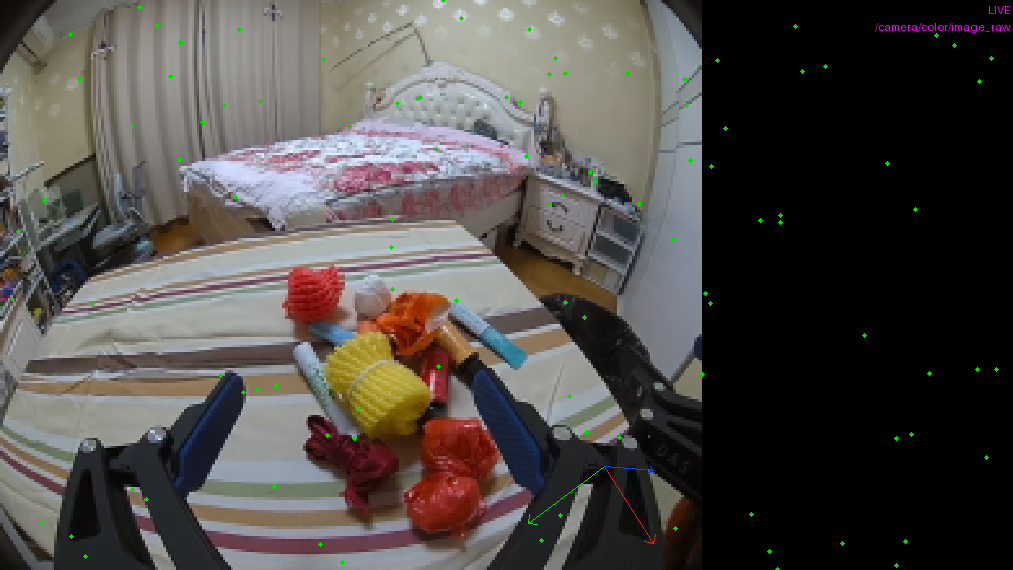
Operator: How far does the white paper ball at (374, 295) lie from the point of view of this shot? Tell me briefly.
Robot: 25.6 cm from the camera.
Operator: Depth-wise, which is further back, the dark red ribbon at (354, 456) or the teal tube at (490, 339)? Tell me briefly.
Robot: the teal tube
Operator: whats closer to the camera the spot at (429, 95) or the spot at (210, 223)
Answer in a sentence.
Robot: The spot at (210, 223) is nearer the lens.
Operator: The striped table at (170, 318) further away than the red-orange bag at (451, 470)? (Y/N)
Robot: Y
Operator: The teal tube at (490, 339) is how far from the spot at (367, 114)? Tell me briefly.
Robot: Approximately 307.7 cm.
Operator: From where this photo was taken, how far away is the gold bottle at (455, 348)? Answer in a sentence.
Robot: Its depth is about 21.9 cm.
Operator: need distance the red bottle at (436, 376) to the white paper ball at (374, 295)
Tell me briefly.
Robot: Approximately 9.3 cm.
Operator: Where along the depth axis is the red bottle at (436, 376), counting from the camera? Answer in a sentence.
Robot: It's about 19.7 cm away.
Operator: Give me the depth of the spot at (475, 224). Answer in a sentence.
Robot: The depth is 121.4 cm.
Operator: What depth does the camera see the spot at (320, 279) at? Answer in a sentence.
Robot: It's roughly 25.8 cm from the lens.
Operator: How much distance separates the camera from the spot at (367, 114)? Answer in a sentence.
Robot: It's roughly 266.0 cm from the lens.
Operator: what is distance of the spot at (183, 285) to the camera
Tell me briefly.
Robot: 35.5 cm.
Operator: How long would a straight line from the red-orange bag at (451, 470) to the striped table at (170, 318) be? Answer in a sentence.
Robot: It comes to 33.2 cm.
